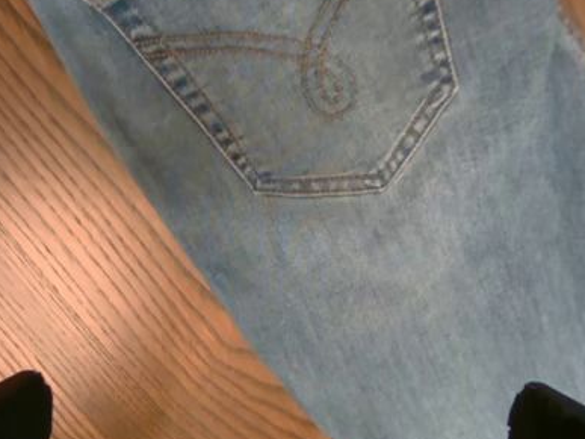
Where along the depth axis is pixel (439, 242), counting from the camera? [millimeters] approx. 271mm
What's the spatial distance between pixel (180, 256) and pixel (136, 324)? [millimeters] approx. 49mm
From where this photo was taken, how far away is pixel (374, 37)? [millimeters] approx. 238mm
